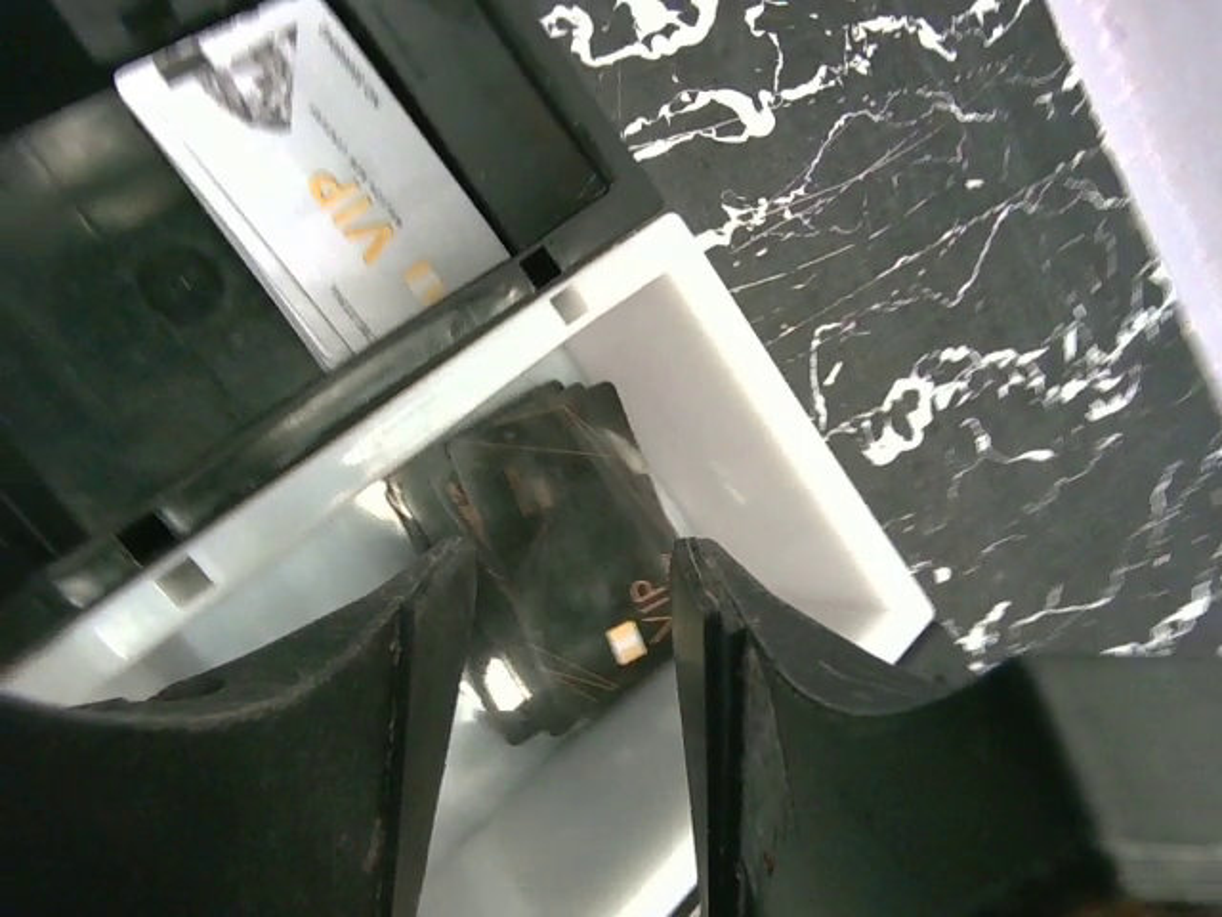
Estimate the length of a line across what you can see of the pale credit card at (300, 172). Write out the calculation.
Real size: about 5.9 cm
Endpoints: (224, 229), (398, 102)
Size in the image = sqrt((398 - 224)^2 + (229 - 102)^2) = 215 px
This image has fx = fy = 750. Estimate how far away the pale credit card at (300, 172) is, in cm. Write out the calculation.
Distance = focal length * real size / size in the image = 750 * 5.9 / 215 = 20.6 cm
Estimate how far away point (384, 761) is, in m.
0.09
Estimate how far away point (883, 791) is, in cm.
5.3
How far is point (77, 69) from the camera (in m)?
0.19
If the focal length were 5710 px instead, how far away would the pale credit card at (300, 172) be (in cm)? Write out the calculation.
Distance = focal length * real size / size in the image = 5710 * 5.9 / 215 = 156.7 cm
